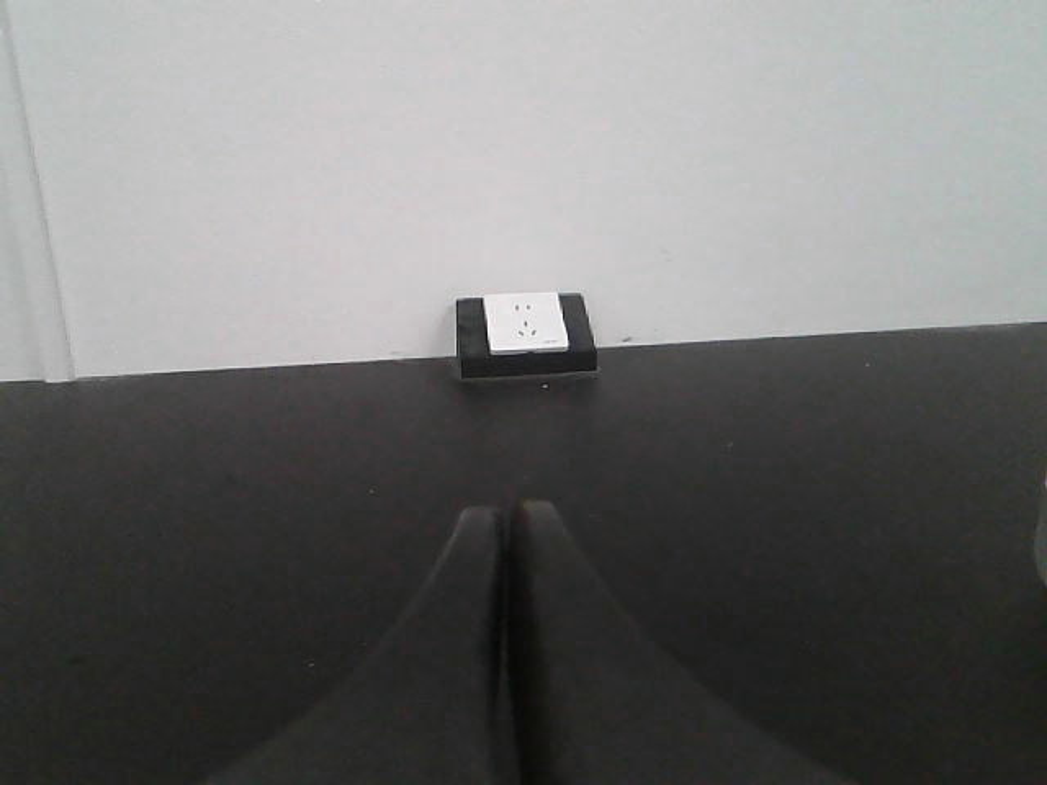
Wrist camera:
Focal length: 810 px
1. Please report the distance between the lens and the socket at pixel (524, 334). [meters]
0.866
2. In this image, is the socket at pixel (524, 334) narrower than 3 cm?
No
